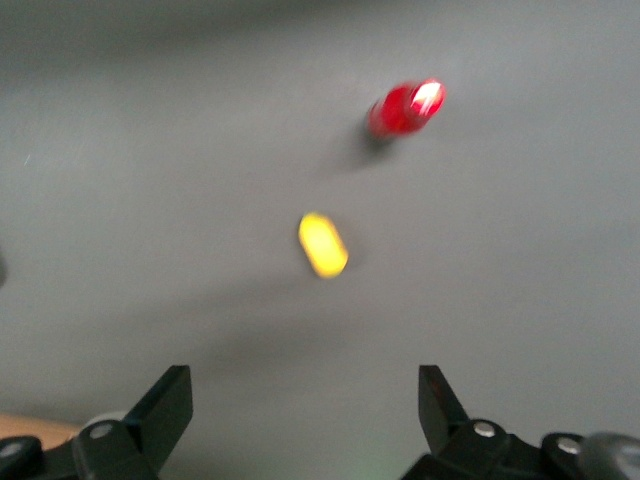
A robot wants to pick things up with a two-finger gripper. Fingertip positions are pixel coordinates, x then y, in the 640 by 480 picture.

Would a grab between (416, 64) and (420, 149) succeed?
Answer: Yes

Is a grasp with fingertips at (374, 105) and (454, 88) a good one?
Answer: Yes

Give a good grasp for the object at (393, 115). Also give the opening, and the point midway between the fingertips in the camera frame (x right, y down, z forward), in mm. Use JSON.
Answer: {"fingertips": [[406, 148], [428, 63]], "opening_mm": 80, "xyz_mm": [88, -127, 366]}

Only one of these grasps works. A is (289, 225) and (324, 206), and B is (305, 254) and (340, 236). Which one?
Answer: B

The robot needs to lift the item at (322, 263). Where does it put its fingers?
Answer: [[301, 253], [342, 233]]

